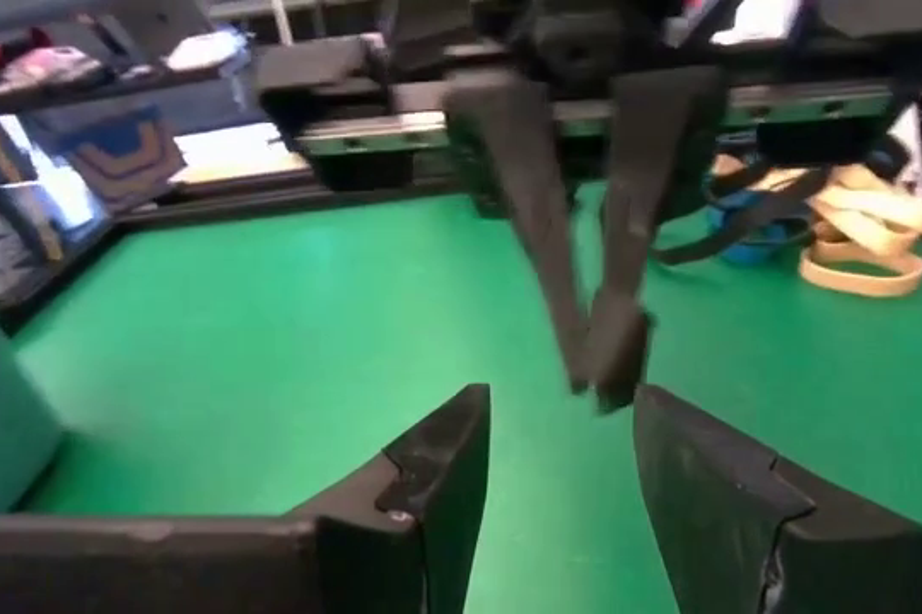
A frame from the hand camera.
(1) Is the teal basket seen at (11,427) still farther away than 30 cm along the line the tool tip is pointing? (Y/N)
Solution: N
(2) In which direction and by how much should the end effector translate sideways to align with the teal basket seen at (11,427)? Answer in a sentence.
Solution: The lateral move that lines the hand up with the teal basket seen at (11,427) is 28.9 cm to the left.
